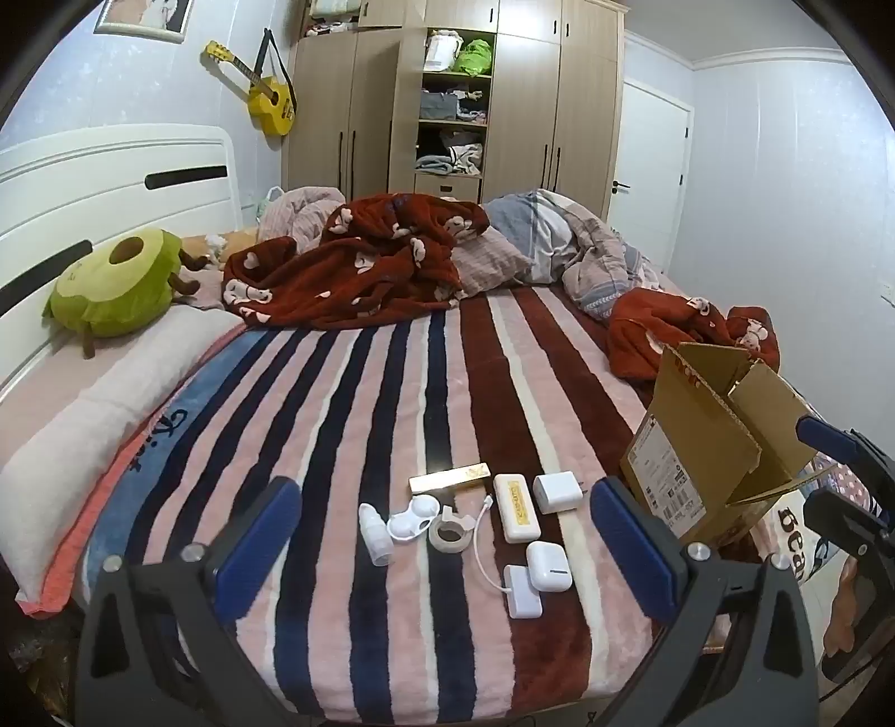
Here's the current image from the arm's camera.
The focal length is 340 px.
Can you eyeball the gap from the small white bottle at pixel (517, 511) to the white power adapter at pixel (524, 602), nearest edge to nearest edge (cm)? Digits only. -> 3
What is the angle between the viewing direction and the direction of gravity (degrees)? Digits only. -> 59
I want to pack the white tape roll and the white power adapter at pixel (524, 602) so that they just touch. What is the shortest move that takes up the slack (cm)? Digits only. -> 4
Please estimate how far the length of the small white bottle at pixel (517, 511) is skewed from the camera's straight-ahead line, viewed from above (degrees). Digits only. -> 7
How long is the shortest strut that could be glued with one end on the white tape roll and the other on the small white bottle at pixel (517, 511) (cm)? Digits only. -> 3
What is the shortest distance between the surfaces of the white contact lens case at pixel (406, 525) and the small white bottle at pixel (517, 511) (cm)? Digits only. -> 6
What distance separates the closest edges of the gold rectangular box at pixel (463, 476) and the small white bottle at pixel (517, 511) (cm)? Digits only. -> 1
